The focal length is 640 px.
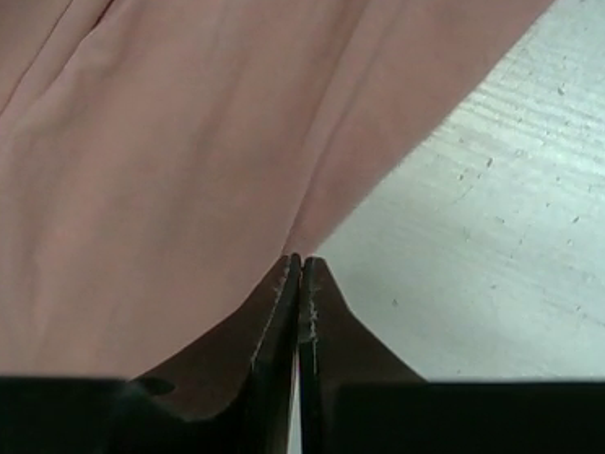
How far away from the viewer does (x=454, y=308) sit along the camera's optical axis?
221mm

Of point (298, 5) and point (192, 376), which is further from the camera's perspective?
point (298, 5)

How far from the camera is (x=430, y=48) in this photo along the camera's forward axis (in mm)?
217

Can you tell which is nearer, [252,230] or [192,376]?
[192,376]

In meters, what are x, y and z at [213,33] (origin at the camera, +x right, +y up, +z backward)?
(-0.032, 0.070, -0.230)

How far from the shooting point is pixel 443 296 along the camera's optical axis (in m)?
0.222

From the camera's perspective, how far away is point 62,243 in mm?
242

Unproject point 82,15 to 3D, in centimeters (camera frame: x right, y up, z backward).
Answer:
(-8.2, 7.9, -23.7)

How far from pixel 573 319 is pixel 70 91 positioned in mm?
195

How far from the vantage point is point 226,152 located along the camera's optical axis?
0.232 metres

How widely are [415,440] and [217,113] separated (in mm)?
208

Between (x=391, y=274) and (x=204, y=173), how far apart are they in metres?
0.077

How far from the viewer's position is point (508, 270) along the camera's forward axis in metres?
0.217

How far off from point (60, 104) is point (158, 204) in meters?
0.050

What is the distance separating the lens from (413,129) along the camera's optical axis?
0.721 feet

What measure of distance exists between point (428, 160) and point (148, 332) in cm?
12.1

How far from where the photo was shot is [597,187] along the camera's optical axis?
0.687 ft

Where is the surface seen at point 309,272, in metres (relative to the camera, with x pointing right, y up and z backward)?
(0.002, -0.009, -0.135)

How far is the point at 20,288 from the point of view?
245mm

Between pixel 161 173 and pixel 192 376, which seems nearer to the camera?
pixel 192 376

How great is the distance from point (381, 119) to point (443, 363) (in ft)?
0.290

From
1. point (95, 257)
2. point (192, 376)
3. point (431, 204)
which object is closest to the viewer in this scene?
point (192, 376)

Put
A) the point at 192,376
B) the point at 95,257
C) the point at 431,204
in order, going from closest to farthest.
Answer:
the point at 192,376, the point at 431,204, the point at 95,257
